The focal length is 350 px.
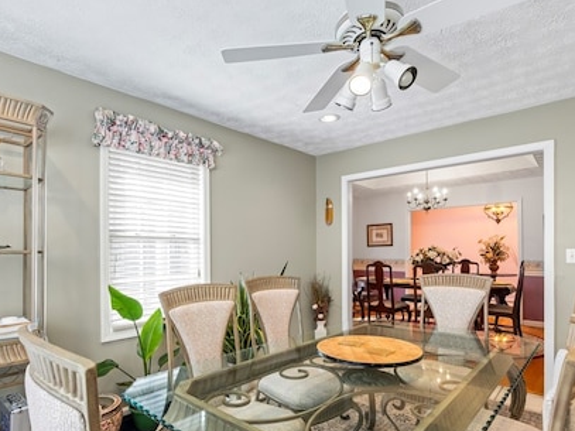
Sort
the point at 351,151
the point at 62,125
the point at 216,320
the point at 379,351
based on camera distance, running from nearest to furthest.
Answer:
1. the point at 379,351
2. the point at 216,320
3. the point at 62,125
4. the point at 351,151

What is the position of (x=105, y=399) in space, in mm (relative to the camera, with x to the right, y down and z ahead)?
(-1181, 1191, 2150)

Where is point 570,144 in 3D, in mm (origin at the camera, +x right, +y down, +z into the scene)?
(2305, -561, 3080)

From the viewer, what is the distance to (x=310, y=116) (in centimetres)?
333

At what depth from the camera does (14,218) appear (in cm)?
215

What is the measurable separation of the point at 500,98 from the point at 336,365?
8.52ft

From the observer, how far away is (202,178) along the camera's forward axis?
11.0 feet

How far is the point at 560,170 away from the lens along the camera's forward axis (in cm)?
310

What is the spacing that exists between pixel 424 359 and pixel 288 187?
8.99 ft

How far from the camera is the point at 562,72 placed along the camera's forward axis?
8.74 ft

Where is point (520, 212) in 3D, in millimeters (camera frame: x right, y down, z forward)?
(4208, -15, 6676)

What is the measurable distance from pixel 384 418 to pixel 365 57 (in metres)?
1.50

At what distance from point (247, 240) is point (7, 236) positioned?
2.08 meters

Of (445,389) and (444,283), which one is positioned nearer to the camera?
(445,389)

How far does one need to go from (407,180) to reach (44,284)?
597cm

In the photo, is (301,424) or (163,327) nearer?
(301,424)

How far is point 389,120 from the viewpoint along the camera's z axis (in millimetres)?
3509

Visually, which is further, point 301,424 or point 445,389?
point 445,389

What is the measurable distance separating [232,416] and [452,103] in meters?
2.99

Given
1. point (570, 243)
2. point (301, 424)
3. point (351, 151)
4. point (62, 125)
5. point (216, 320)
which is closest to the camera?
point (301, 424)

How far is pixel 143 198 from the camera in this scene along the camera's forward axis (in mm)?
2908

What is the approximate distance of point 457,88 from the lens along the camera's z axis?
286 centimetres

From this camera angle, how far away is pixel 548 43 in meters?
2.29
